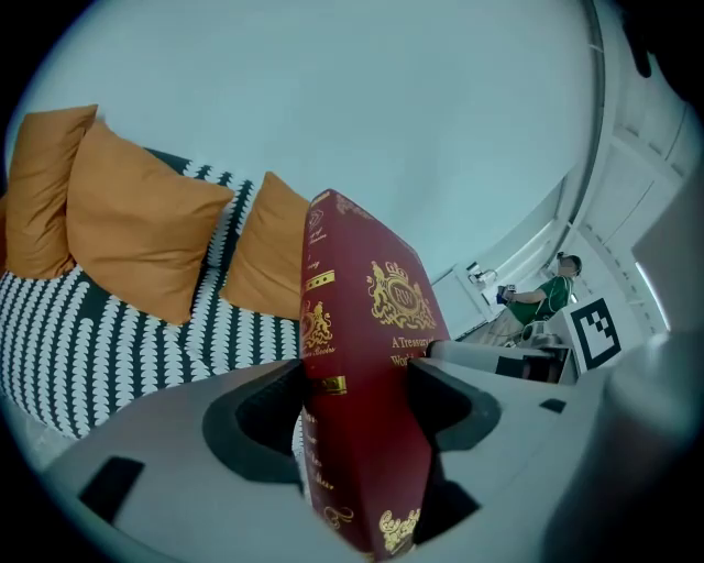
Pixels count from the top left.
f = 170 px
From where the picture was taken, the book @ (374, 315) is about 9.9 cm away.
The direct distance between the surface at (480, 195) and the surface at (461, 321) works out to 90.7 cm.
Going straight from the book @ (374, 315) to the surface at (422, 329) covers 4.9 cm.
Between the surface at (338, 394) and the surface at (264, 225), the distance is 40.8 cm.
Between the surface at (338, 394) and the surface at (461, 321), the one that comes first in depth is the surface at (338, 394).
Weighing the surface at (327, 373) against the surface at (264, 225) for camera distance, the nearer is the surface at (327, 373).
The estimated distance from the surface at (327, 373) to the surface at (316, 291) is 4.4 cm.
